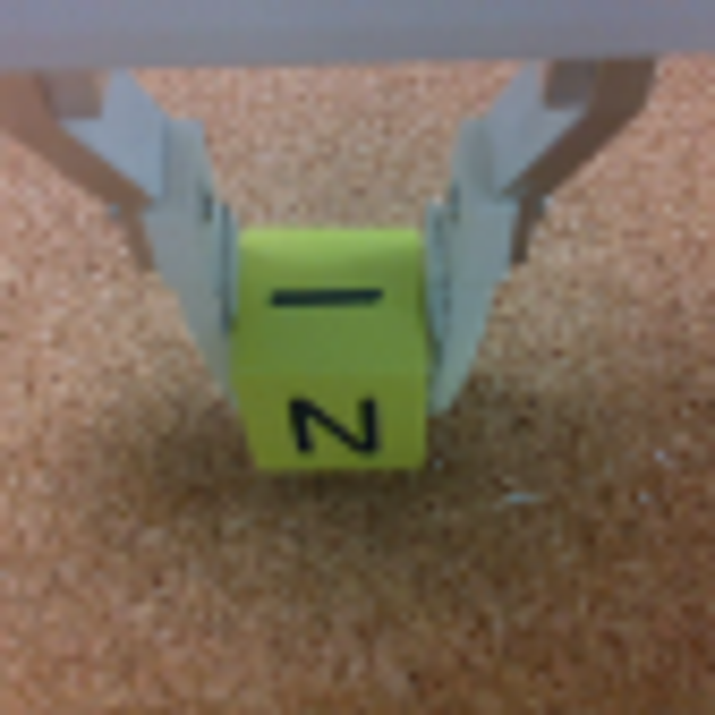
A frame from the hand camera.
[request] the depth at the spot at x=421, y=361 in centimetres?
[reply] 16.9 centimeters.
[request] the depth at the spot at x=114, y=395 in centimetres?
[reply] 20.9 centimeters.
[request] the depth at the spot at x=480, y=421 in centimetres?
[reply] 19.8 centimeters.
[request] the depth at the spot at x=421, y=676 in centimetres?
[reply] 15.9 centimeters.
[request] the depth at the spot at x=651, y=191 in centimetres?
[reply] 25.2 centimeters.
[request] the depth at the spot at x=165, y=370 in centimetres?
[reply] 21.4 centimeters.
[request] Report the depth value at the spot at x=140, y=472. Use centimetres.
[reply] 19.3 centimeters.
[request] What is the distance between the spot at x=421, y=676 and the spot at x=165, y=370, measured point to point in centimetres?
[reply] 9.6 centimeters.
